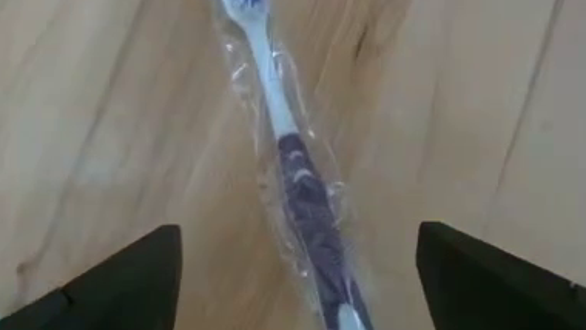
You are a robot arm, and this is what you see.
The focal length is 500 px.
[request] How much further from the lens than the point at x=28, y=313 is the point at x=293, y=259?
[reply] 8.3 cm
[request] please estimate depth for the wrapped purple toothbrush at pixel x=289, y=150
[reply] 14.9 cm
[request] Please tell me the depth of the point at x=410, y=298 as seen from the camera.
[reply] 15.0 cm
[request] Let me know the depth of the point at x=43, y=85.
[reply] 14.2 cm
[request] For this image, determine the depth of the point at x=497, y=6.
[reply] 16.1 cm
